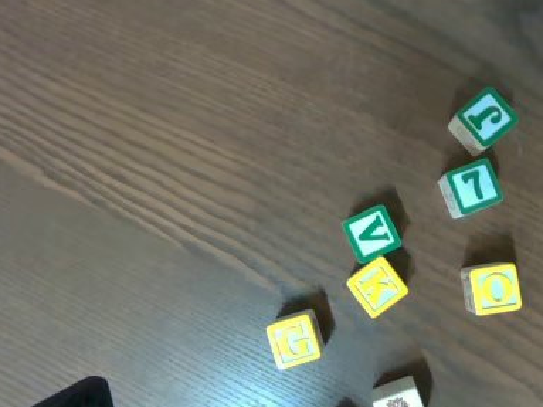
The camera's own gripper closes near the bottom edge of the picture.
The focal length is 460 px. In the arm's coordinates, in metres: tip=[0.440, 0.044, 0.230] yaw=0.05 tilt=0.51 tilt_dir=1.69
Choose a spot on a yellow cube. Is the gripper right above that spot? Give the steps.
Yellow cube: at (376, 285)
Going straight down, the gripper lands at: (342, 305)
Offset right in the image ≈ 0.022 m
Offset up in the image ≈ 0.016 m
Image right, in the arm's axes = (cos(yaw), sin(yaw)) = (cos(0.05), sin(0.05)) = (0.999, 0.050)
Image up, in the arm's axes = (-sin(yaw), cos(yaw)) = (-0.050, 0.999)
Move = offset right × image right + offset up × image up = 0.022 × (0.999, 0.050) + 0.016 × (-0.050, 0.999) = (0.021, 0.017) m
Goal = tip + move = (0.440, 0.044) + (0.021, 0.017) = (0.461, 0.061) m
Length of the move = √(0.021² + 0.017²) = 0.027 m
Lined up (within 0.02 m)? 0.027 ≥ 0.02, so no
